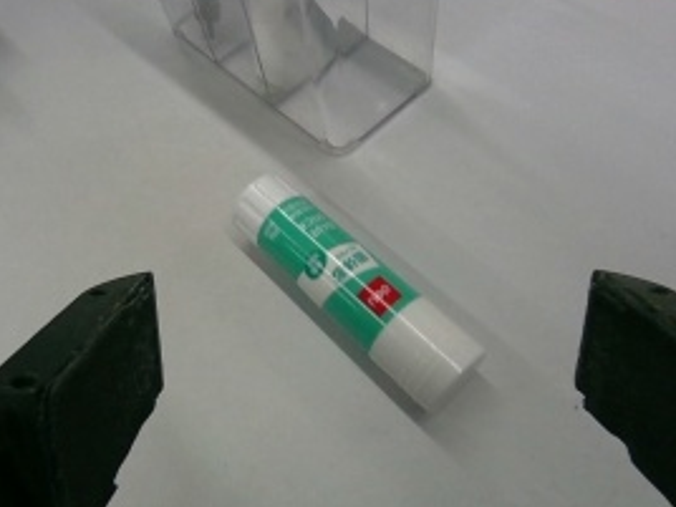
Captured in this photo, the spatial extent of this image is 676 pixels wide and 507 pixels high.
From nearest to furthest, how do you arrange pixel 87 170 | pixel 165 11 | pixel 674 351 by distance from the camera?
pixel 674 351 → pixel 87 170 → pixel 165 11

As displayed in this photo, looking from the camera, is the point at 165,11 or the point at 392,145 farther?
the point at 165,11

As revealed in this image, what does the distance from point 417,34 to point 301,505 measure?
6.66 inches

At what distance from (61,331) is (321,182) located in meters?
0.154

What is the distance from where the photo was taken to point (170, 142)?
23.8 cm

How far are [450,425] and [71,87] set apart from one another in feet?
0.754

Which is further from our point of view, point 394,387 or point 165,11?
point 165,11

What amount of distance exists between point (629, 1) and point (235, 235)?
0.206m

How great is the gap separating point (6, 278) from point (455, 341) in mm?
174

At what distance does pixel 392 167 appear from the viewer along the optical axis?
0.220 metres

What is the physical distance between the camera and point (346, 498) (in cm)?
16.2

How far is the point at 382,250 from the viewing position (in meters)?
0.202

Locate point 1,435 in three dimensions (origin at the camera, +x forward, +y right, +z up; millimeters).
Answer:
(62, -39, -21)

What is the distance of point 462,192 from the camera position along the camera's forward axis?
0.694 ft

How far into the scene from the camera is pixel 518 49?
0.245 metres

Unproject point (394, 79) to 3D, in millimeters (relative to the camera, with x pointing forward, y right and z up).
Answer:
(218, 22, 68)

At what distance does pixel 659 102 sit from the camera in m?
0.224

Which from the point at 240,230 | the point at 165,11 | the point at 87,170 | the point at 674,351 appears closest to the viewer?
the point at 674,351

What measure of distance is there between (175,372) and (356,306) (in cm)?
6.9

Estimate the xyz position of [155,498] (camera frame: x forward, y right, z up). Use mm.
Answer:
(166, -57, -76)

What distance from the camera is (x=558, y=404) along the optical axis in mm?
170

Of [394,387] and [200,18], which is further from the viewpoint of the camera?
[200,18]

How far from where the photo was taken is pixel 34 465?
0.204 feet
